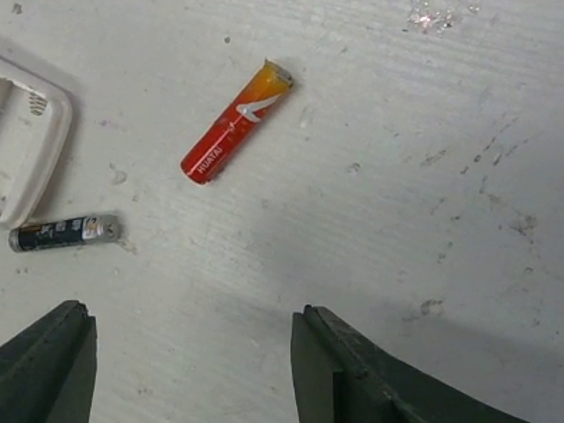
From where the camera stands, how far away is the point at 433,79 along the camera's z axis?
17.6 centimetres

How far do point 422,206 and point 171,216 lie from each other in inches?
3.16

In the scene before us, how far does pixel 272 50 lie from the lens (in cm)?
18.8

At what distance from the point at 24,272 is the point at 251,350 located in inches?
3.71

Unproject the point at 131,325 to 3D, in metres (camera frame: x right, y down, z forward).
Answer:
(-0.054, 0.041, 0.214)

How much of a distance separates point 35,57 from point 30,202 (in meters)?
0.052

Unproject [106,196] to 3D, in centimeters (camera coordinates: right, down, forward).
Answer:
(-6.2, -0.5, 21.0)

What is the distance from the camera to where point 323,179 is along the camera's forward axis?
0.618ft

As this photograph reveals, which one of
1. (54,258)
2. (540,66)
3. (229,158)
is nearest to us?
(540,66)

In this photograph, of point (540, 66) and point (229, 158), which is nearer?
point (540, 66)

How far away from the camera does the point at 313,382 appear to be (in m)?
0.127

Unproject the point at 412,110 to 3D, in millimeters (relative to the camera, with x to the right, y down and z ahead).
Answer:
(36, -28, 179)

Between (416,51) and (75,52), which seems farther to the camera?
(75,52)

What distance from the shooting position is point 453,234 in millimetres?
180

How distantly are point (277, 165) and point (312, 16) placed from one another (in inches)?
1.76

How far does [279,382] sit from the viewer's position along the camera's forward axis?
201 millimetres

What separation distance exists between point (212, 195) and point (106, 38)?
6.4 centimetres

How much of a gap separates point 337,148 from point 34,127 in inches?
4.03

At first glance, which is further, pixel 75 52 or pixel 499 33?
pixel 75 52

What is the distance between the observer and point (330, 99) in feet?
0.606

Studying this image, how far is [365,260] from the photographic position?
18.8 centimetres

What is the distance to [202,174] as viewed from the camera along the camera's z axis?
190 millimetres

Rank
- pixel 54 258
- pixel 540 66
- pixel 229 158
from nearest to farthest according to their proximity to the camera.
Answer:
pixel 540 66
pixel 229 158
pixel 54 258
